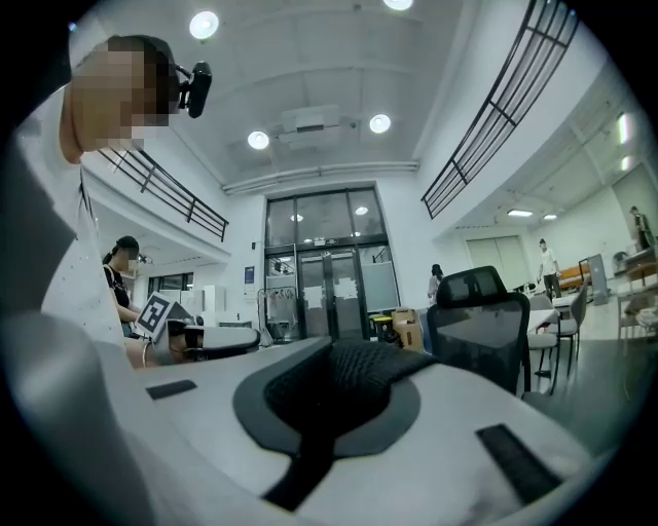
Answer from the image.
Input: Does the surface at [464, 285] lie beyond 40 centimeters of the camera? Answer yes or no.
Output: Yes
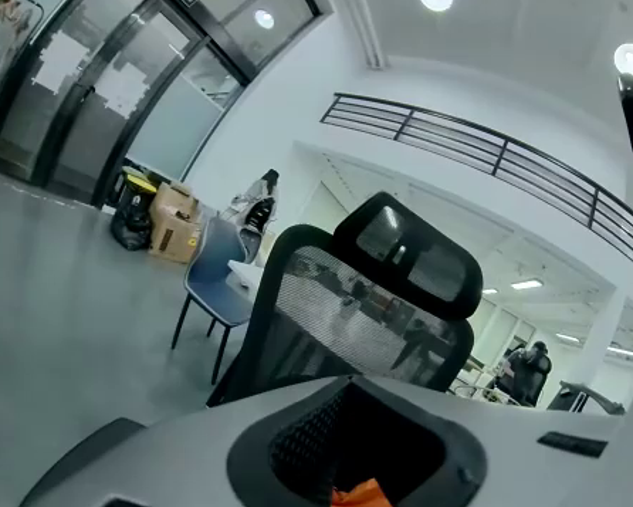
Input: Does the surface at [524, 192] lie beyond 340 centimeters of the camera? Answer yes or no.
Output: No
